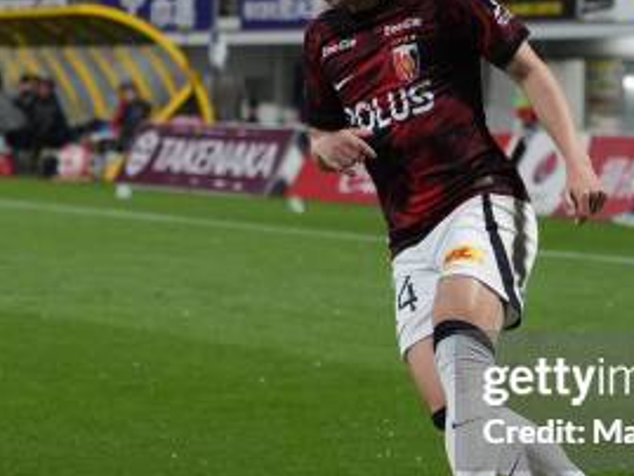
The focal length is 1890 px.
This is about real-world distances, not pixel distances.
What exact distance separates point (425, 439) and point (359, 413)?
30.0 inches

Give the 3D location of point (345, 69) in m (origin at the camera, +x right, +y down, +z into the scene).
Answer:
(0.08, -0.51, 5.66)

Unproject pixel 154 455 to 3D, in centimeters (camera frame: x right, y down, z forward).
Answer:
(-70, 94, 810)

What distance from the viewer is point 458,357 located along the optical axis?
529 centimetres

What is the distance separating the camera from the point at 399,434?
872 centimetres

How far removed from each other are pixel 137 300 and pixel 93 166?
688 inches

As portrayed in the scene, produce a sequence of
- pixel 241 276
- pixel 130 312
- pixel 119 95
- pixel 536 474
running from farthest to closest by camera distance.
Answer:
pixel 119 95, pixel 241 276, pixel 130 312, pixel 536 474

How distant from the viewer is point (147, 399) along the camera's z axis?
964 cm

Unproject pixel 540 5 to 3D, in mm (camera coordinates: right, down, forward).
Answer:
(3475, -3603, 29271)

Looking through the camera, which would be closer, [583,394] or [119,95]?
[583,394]

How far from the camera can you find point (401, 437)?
8.66 meters

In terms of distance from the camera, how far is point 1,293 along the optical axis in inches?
568

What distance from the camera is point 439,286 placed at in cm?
544

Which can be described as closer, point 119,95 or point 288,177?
point 288,177

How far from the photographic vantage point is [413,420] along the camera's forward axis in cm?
914

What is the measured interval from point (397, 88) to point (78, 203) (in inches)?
770

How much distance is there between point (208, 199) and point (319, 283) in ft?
36.6

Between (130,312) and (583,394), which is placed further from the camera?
(130,312)

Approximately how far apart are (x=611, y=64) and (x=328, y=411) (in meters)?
22.9

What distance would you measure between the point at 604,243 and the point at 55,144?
14.7 metres

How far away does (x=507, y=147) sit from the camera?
80.1 feet

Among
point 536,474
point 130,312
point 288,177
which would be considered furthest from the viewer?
point 288,177

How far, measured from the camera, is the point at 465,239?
17.9 feet
